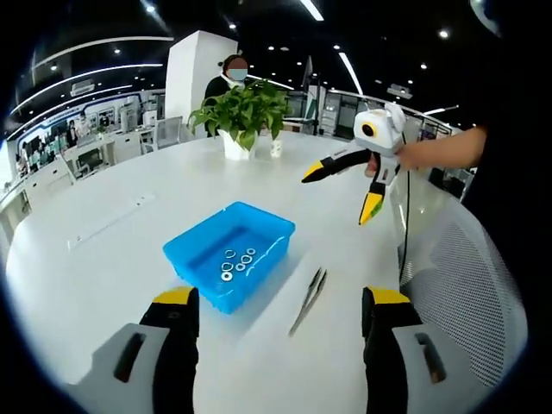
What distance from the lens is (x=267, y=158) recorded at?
2.602 feet

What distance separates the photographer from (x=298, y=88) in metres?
4.848

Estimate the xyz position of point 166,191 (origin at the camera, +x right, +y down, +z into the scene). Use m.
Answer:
(-0.319, -0.044, 0.442)

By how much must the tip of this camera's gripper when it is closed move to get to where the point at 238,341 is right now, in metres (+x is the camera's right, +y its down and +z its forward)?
(-0.049, 0.092, 0.044)

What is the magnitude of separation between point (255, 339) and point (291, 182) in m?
0.464

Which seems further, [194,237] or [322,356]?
[194,237]

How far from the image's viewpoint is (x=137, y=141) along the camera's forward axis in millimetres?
1821

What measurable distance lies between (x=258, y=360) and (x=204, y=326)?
0.245 feet

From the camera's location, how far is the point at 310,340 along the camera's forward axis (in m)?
0.168

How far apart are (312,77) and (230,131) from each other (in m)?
1.655

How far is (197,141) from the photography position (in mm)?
1108

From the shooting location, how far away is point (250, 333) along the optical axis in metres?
0.172

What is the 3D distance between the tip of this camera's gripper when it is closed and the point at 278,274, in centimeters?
14.7

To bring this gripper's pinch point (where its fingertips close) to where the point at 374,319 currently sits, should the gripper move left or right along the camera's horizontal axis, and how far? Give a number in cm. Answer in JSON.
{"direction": "right", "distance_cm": 4.3}

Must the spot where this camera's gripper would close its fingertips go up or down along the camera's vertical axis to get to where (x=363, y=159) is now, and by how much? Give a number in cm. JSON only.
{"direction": "up", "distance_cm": 14.2}

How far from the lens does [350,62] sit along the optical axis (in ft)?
10.588

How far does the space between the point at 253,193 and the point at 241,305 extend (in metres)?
0.318

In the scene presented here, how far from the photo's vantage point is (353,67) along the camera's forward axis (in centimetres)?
347.3

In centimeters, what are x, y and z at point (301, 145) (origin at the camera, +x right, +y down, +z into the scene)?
(14.8, -41.0, 114.8)

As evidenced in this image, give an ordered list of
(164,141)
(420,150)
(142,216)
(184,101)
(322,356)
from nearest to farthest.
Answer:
(322,356), (420,150), (142,216), (164,141), (184,101)

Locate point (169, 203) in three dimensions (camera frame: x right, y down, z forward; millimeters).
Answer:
(-270, -9, 391)

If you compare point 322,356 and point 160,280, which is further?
point 160,280

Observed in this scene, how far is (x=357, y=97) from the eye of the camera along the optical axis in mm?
4772

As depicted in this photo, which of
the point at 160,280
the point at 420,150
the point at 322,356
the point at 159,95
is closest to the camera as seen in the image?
the point at 322,356

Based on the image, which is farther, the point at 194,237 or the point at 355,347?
the point at 194,237

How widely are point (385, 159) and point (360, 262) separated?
179 mm

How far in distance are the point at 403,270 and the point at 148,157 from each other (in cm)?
111.6
